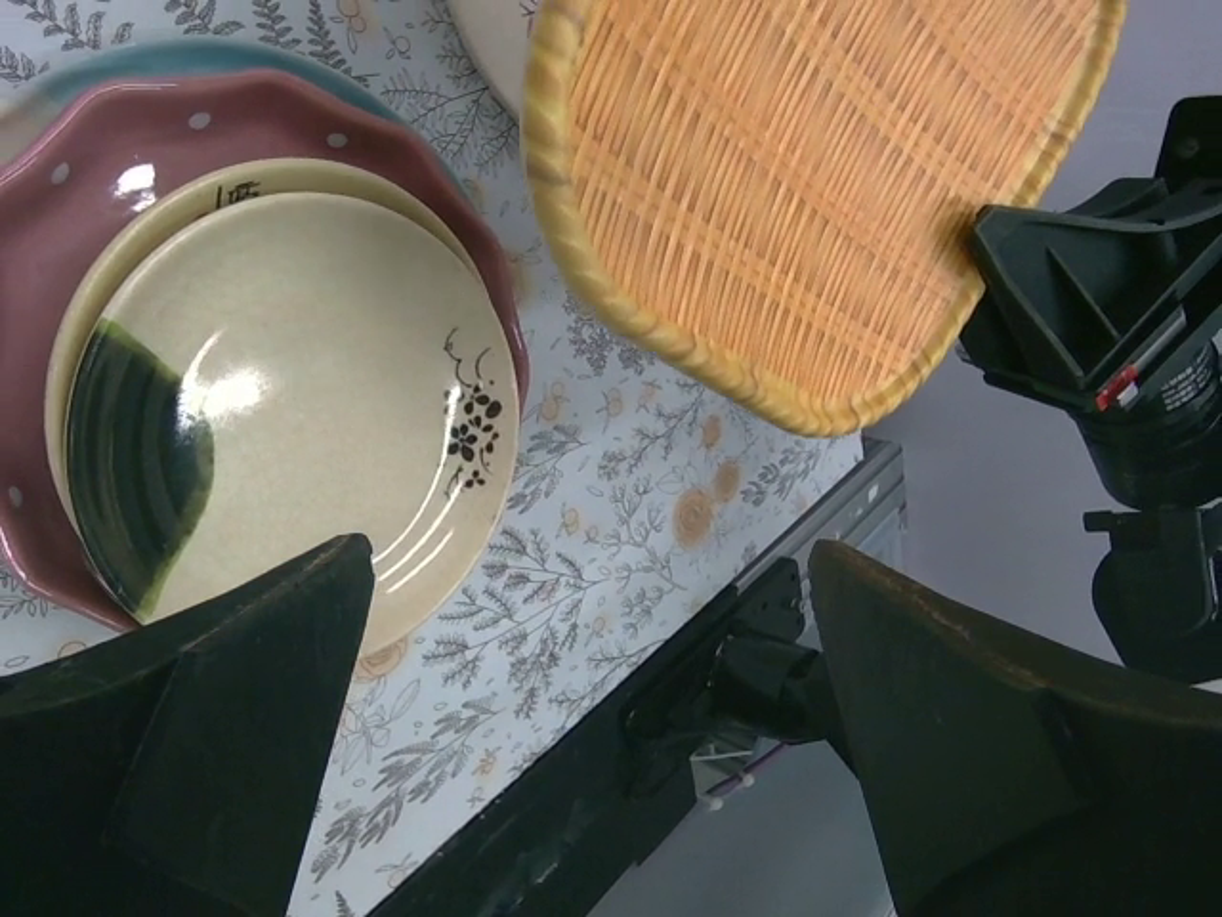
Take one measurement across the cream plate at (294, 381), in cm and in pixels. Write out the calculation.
Physical size ≈ 14.8 cm
Edges: (75, 384), (515, 448)
Apparent size = sqrt((515 - 75)^2 + (448 - 384)^2) = 445 px
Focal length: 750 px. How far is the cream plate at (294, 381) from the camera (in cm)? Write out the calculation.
Depth = focal length * physical size / apparent size = 750 * 14.8 / 445 = 24.9 cm
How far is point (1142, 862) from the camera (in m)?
0.062
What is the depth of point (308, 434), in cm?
24.4
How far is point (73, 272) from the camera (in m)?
0.214
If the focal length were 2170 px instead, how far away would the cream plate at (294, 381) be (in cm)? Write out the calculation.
Depth = focal length * physical size / apparent size = 2170 * 14.8 / 445 = 72.2 cm
